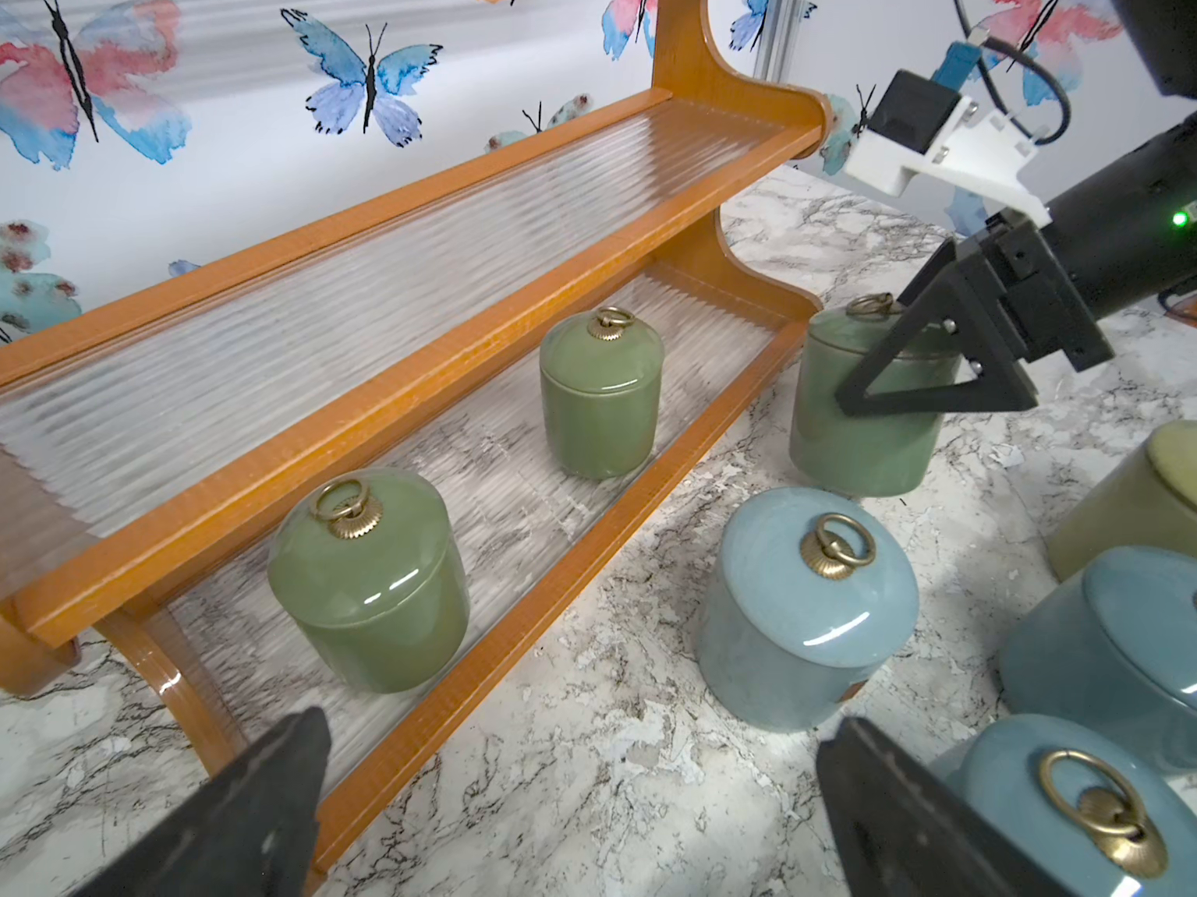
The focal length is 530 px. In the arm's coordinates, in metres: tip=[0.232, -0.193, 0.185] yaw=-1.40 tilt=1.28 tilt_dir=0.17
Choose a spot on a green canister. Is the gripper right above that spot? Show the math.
Green canister: pixel (365, 560)
Going straight down, the gripper lands at: (567, 895)
Error right in the picture ≈ -0.079 m
Error up in the picture ≈ 0.084 m
Picture right, in the arm's axes = (cos(yaw), sin(yaw)) = (cos(-1.40), sin(-1.40)) = (0.170, -0.985)
Picture up, in the arm's axes = (-sin(yaw), cos(yaw)) = (0.985, 0.170)
Move = error right · picture right + error up · picture up = -0.079 · (0.170, -0.985) + 0.084 · (0.985, 0.170) = (0.069, 0.092) m
New position = tip + move = (0.232, -0.193) + (0.069, 0.092) = (0.301, -0.101) m
Distance to move = √(0.069² + 0.092²) = 0.115 m
Lined up (within 0.02 m)? 0.115 ≥ 0.02, so no
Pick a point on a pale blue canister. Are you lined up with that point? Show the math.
Pale blue canister: pixel (1061, 788)
Going straight down, the gripper lands at: (567, 895)
Error right in the picture ≈ 0.158 m
Error up in the picture ≈ 0.014 m
Picture right, in the arm's axes = (cos(yaw), sin(yaw)) = (cos(-1.40), sin(-1.40)) = (0.170, -0.985)
Picture up, in the arm's axes = (-sin(yaw), cos(yaw)) = (0.985, 0.170)
Move = error right · picture right + error up · picture up = 0.158 · (0.170, -0.985) + 0.014 · (0.985, 0.170) = (0.041, -0.153) m
New position = tip + move = (0.232, -0.193) + (0.041, -0.153) = (0.273, -0.346) m
Distance to move = √(0.041² + (-0.153)²) = 0.158 m
Lined up (within 0.02 m)? 0.158 ≥ 0.02, so no
